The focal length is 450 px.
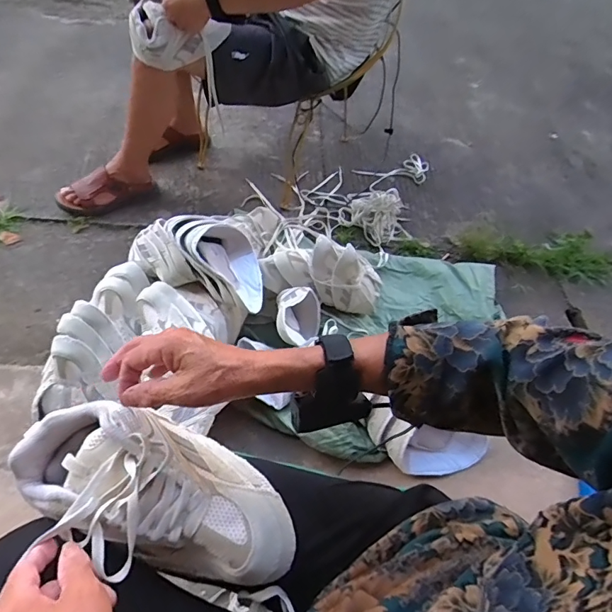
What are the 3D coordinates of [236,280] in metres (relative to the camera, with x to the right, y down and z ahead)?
(-0.135, -0.049, 0.867)

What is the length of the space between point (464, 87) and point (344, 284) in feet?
1.798

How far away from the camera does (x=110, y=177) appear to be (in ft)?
3.521

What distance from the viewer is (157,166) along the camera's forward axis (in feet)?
3.880

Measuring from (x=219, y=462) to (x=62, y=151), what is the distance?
3.536ft

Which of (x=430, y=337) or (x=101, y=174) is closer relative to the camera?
(x=430, y=337)

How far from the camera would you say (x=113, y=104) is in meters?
1.289

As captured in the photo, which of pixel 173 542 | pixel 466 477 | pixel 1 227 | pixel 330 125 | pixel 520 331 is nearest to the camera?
pixel 520 331

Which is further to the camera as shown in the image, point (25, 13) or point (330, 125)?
point (25, 13)

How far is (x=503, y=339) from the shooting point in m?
0.322

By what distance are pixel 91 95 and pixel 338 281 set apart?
96.6 cm

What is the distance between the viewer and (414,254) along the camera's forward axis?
3.259 feet

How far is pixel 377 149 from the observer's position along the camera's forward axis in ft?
3.631

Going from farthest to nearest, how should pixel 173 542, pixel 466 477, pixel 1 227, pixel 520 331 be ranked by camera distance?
pixel 1 227 > pixel 466 477 > pixel 173 542 > pixel 520 331

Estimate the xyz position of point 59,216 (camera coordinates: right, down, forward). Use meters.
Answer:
(-0.589, -0.214, 1.073)

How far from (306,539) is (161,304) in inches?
19.83

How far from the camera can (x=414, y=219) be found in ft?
3.314

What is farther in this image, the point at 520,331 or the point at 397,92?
the point at 397,92

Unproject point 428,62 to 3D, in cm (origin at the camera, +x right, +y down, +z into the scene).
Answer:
(30.3, -60.1, 110.7)

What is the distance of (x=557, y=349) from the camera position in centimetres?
30.2

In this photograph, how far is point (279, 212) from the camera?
1.096 m

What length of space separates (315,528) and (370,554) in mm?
58

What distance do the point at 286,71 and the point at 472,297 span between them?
1.920 feet
